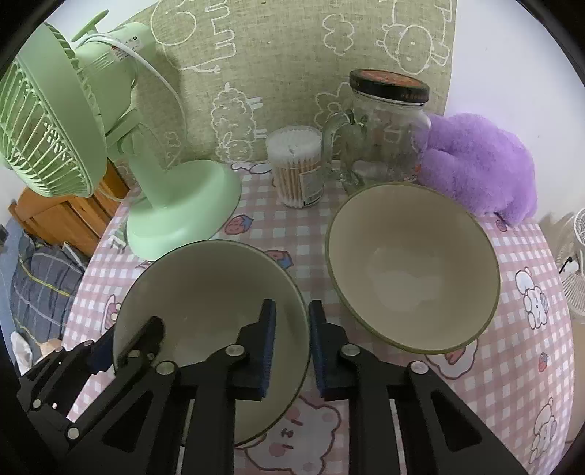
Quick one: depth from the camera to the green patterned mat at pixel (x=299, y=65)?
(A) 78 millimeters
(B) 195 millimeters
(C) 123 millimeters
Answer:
B
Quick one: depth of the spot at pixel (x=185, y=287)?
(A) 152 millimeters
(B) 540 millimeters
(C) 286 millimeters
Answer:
A
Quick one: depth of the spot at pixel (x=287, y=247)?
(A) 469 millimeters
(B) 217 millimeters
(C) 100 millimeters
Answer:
B
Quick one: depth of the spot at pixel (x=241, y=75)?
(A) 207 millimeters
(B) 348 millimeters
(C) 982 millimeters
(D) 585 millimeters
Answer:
A
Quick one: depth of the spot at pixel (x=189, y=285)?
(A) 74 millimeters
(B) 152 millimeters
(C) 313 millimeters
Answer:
B
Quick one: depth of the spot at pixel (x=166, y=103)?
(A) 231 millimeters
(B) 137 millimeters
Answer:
A
